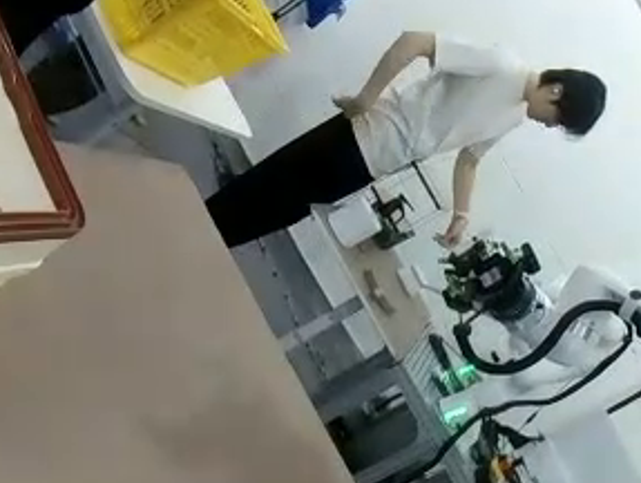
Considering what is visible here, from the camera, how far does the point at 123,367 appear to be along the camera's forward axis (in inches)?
34.64

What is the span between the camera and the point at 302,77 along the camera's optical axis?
4633 mm

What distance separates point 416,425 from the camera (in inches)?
99.81

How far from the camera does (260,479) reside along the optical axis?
1.088m

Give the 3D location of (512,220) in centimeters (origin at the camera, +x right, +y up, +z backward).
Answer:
(105.2, 12.9, -438.3)

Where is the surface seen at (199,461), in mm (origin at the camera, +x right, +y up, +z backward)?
(-150, -261, -947)

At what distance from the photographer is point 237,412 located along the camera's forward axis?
1.146 meters

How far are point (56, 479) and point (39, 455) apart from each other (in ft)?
0.088

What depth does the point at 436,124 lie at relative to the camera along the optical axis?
103.35 inches

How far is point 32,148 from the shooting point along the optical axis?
461 mm

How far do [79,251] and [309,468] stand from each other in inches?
23.17

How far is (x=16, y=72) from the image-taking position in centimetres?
47.5

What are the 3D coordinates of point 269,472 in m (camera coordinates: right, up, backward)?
(-0.078, -0.330, -1.133)

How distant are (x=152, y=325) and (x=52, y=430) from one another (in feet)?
1.099

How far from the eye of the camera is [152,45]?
1.453 m
